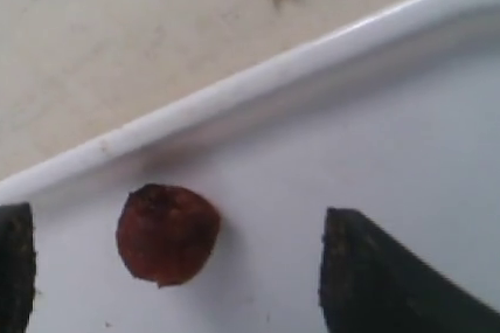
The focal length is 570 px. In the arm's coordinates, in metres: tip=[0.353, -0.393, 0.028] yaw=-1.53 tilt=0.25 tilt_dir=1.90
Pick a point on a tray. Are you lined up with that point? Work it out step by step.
Tray: at (410, 118)
Where the gripper would land: (215, 162)
Offset right in the image ≈ 0.045 m
Offset up in the image ≈ 0.018 m
Image right, in the arm's axes = (cos(yaw), sin(yaw)) = (cos(-1.53), sin(-1.53)) = (0.041, -0.999)
Image up, in the arm's axes = (-sin(yaw), cos(yaw)) = (0.999, 0.041)
Move = offset right · image right + offset up · image up = 0.045 · (0.041, -0.999) + 0.018 · (0.999, 0.041) = (0.020, -0.044) m
Goal = tip + move = (0.353, -0.393) + (0.020, -0.044) = (0.373, -0.437) m
Distance to move = √(0.020² + (-0.044)²) = 0.048 m
Lined up (within 0.02 m)? 0.048 ≥ 0.02, so no
